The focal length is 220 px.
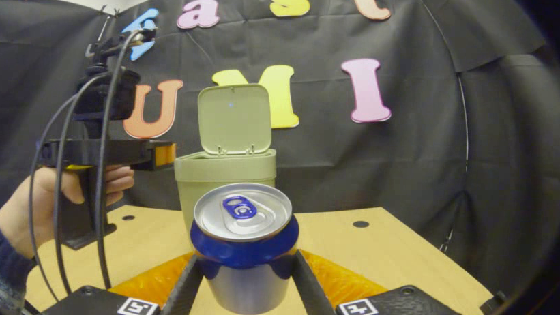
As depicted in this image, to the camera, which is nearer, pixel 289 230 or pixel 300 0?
pixel 289 230

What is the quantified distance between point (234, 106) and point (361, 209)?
0.633 meters

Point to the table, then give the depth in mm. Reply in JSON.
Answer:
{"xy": [398, 253], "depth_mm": 448}

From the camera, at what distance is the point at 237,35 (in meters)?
0.838

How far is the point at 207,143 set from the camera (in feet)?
1.846

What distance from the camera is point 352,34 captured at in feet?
2.530

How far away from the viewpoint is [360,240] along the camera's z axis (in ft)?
1.806

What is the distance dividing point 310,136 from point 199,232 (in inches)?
30.09

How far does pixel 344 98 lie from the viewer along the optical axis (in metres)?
0.801

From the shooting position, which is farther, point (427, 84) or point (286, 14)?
point (286, 14)

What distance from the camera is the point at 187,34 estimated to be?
2.757ft

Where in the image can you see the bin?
(225, 178)

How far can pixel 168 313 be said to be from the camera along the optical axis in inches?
2.41

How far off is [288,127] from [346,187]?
353 mm

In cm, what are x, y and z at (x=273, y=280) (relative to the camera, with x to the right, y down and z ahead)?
(-0.1, 8.2, 11.0)

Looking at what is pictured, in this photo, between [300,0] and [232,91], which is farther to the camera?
[300,0]

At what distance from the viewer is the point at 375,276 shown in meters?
0.374

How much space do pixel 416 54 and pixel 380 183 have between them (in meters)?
0.659

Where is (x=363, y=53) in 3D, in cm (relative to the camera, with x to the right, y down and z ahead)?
(36.5, -48.5, 76.7)
